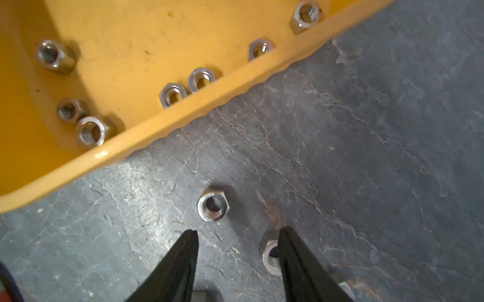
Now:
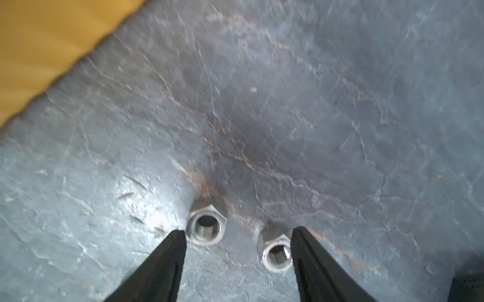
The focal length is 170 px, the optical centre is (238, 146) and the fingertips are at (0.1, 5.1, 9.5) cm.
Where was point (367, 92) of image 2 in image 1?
[428, 167]
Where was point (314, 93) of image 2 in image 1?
[382, 160]
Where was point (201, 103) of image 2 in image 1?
[289, 151]
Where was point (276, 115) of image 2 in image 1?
[347, 172]
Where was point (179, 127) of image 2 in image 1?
[268, 166]
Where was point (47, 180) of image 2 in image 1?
[160, 187]
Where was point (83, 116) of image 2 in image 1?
[200, 144]
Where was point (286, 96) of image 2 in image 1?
[358, 158]
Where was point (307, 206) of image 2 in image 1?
[365, 259]
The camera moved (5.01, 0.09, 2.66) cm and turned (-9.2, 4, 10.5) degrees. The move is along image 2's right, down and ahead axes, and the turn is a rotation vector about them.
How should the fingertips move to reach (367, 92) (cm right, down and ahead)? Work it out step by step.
Same point in image 1: (428, 167)
Lens distortion: small
With the camera's turn undone = (428, 167) rotated by (9.2, -4, -10.5) degrees = (403, 107)
Disparity in x = 403 - 367 = 36 px
Pixels from centre = 403 - 238 = 165 px
Depth = (focal length * move right - pixels from centre * move ahead) / disparity = (170 * 5.01 - 165 * 2.66) / 36 = (851.7 - 438.9) / 36 = 412.8 / 36 = 11.5 cm
Right of the camera ≈ 8.8 cm
Down from the camera ≈ -3.4 cm
From the fingertips = (right, down, depth) - fingertips = (8.8, -3.4, 11.5) - (0.1, 5.1, 9.5) = (8.7, -8.5, 2.0) cm
If I closed now, would that point be between the fingertips? no
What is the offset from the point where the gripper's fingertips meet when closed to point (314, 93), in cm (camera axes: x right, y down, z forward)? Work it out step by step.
Same point in image 1: (382, 160)
Lens distortion: small
With the camera's turn undone = (382, 160) rotated by (9.2, -4, -10.5) degrees = (362, 108)
Disparity in x = 362 - 314 = 48 px
Pixels from centre = 362 - 238 = 124 px
Depth = (focal length * move right - pixels from centre * move ahead) / disparity = (170 * 5.01 - 124 * 2.66) / 48 = (851.7 - 329.84) / 48 = 521.86 / 48 = 10.9 cm
Right of the camera ≈ 4.9 cm
Down from the camera ≈ -3.2 cm
From the fingertips = (right, down, depth) - fingertips = (4.9, -3.2, 10.9) - (0.1, 5.1, 9.5) = (4.8, -8.3, 1.4) cm
If I closed now, would that point be between the fingertips? no
